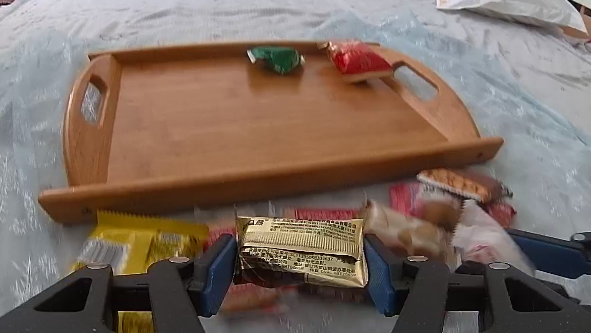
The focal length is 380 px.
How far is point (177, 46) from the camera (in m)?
0.42
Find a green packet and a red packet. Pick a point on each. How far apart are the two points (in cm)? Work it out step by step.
Green packet: pixel (277, 59), depth ≈ 40.6 cm
Red packet: pixel (360, 60), depth ≈ 41.1 cm
Difference across the image ≈ 9.3 cm
Depth difference = 41.1 − 40.6 = 0.5 cm
Straight-line distance = √(difference across the image² + depth difference²) = √(9.3² + 0.5²) = 9.3 cm
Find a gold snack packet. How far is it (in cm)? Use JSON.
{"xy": [303, 250], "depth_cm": 13.9}
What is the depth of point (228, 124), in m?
0.32
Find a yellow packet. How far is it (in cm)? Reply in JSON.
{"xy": [137, 242], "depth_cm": 19.3}
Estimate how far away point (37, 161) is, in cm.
24.9
